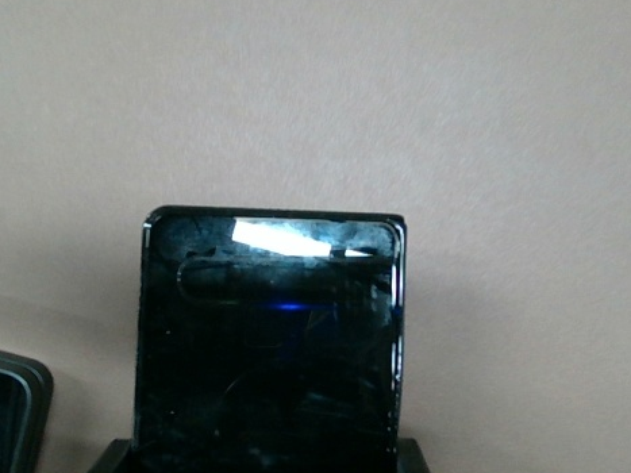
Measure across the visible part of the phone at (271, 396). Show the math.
Real size: about 6.7 cm
Edges: (137, 391), (399, 402)
Apparent size = sqrt((399 - 137)^2 + (402 - 391)^2) = 262 px
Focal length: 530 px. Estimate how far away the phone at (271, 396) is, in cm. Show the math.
Distance from the camera = focal length * real size / apparent size = 530 * 6.7 / 262 = 13.6 cm
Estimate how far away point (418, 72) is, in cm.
16.9
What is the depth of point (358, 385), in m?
0.132
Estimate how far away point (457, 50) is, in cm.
16.8
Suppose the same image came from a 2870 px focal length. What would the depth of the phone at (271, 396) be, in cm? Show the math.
Distance from the camera = focal length * real size / apparent size = 2870 * 6.7 / 262 = 73.4 cm
